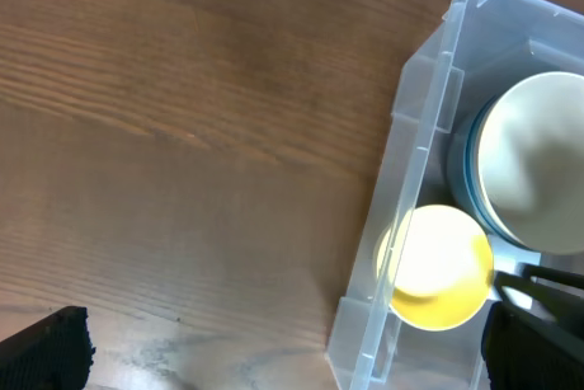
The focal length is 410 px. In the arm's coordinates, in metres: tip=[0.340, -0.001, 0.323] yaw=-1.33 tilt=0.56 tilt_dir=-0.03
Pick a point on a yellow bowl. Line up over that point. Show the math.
Yellow bowl: at (443, 273)
Where the gripper would land: (221, 238)
Gap right in the image ≈ 0.230 m
Gap up in the image ≈ -0.037 m
Image right, in the arm's axes = (cos(yaw), sin(yaw)) = (cos(-1.33), sin(-1.33)) = (0.238, -0.971)
Image up, in the arm's axes = (-sin(yaw), cos(yaw)) = (0.971, 0.238)
Move = gap right × image right + gap up × image up = 0.230 × (0.238, -0.971) + (-0.037) × (0.971, 0.238) = (0.019, -0.232) m
Target = tip + move = (0.340, -0.001) + (0.019, -0.232) = (0.359, -0.233) m
Distance to move = √(0.019² + (-0.232)²) = 0.233 m
Lined up already (within 0.02 m)? 0.233 ≥ 0.02, so no
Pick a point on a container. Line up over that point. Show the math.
Container: at (508, 37)
Where the gripper would land: (221, 238)
Gap right in the image ≈ 0.261 m
Gap up in the image ≈ 0.192 m
Image right, in the arm's axes = (cos(yaw), sin(yaw)) = (cos(-1.33), sin(-1.33)) = (0.238, -0.971)
Image up, in the arm's axes = (-sin(yaw), cos(yaw)) = (0.971, 0.238)
Move = gap right × image right + gap up × image up = 0.261 × (0.238, -0.971) + 0.192 × (0.971, 0.238) = (0.249, -0.208) m
Target = tip + move = (0.340, -0.001) + (0.249, -0.208) = (0.589, -0.209) m
Distance to move = √(0.249² + (-0.208)²) = 0.324 m
Lined up already (within 0.02 m)? 0.324 ≥ 0.02, so no
